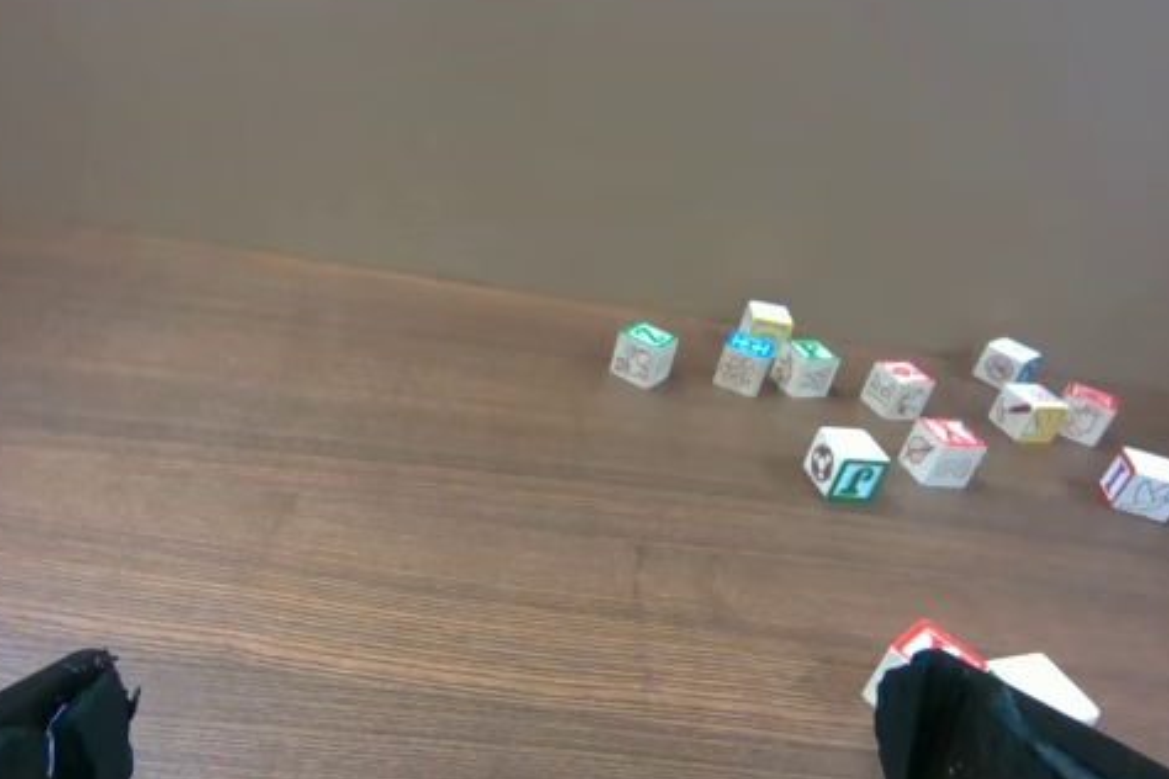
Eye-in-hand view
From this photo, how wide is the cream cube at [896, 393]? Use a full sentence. In reality, the cream cube at [896, 393] is 3.9 centimetres wide.
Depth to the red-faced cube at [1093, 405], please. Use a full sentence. The estimated depth of the red-faced cube at [1093, 405] from the camera is 54.4 centimetres.
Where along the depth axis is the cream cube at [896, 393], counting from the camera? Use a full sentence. In camera coordinates, the cream cube at [896, 393] has a depth of 53.4 centimetres.
